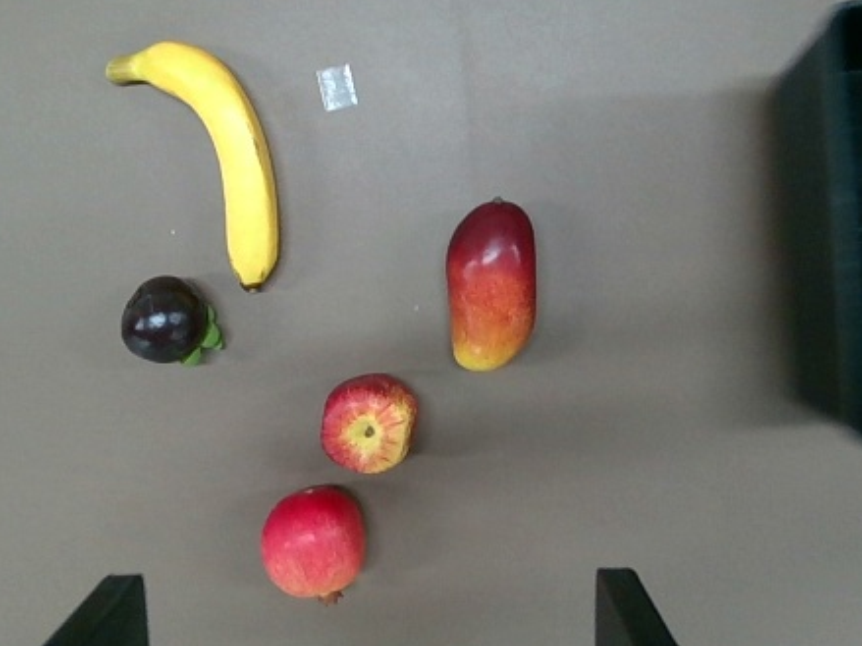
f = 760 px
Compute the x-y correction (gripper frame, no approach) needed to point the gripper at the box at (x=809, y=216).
right: 26.7cm / up: 8.8cm
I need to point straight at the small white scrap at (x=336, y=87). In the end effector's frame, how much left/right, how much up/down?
left: 5.3cm / up: 18.2cm
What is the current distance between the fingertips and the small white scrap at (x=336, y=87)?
approximately 44.2cm
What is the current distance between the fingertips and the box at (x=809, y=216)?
approximately 44.9cm
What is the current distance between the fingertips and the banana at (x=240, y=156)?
approximately 41.2cm
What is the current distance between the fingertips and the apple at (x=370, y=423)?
approximately 36.8cm
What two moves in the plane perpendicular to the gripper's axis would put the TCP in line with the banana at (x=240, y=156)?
left: 11.7cm / up: 13.0cm
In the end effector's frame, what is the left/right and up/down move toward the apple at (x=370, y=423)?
left: 2.8cm / down: 5.5cm
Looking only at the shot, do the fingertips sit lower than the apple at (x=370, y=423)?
yes
